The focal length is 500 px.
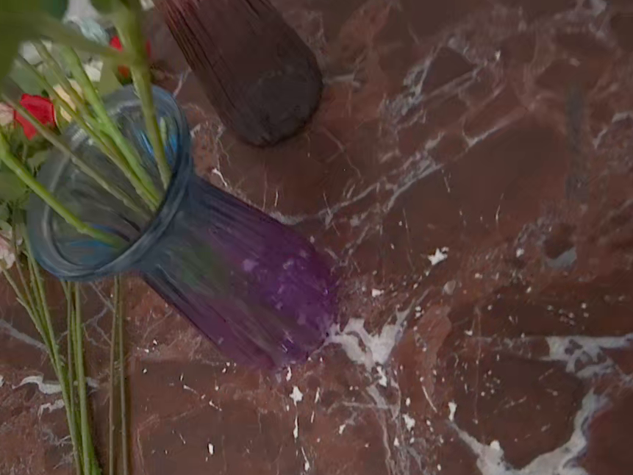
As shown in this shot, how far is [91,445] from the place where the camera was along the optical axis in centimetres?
42.9

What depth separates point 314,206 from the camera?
1.450 ft

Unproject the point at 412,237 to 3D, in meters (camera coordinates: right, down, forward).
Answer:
(0.068, -0.001, 0.403)

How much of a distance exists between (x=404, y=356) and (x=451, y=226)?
0.318ft

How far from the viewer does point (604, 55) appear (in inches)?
15.95

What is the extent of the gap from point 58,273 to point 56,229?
3.6 cm

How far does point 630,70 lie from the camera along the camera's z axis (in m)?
0.394

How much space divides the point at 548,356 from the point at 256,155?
0.285 m

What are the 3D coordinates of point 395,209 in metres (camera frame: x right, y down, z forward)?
(0.058, -0.021, 0.416)

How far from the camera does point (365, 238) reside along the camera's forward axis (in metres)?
0.415

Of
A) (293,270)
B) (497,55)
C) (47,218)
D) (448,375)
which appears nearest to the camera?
(47,218)

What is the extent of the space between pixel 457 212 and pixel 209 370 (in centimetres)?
23.1

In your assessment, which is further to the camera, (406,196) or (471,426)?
(406,196)

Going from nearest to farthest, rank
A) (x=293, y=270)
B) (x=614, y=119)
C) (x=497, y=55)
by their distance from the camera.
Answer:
(x=293, y=270) → (x=614, y=119) → (x=497, y=55)

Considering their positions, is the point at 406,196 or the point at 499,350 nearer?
the point at 499,350

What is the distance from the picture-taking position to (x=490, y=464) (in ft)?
1.099

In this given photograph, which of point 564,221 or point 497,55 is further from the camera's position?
point 497,55

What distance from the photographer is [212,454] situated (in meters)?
0.393

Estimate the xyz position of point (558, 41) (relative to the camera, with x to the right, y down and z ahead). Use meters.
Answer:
(0.178, -0.141, 0.421)

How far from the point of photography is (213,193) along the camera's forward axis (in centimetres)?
26.8

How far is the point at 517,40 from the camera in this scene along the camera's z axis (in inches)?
17.05

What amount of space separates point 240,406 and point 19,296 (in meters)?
0.285

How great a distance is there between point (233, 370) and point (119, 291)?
159 millimetres
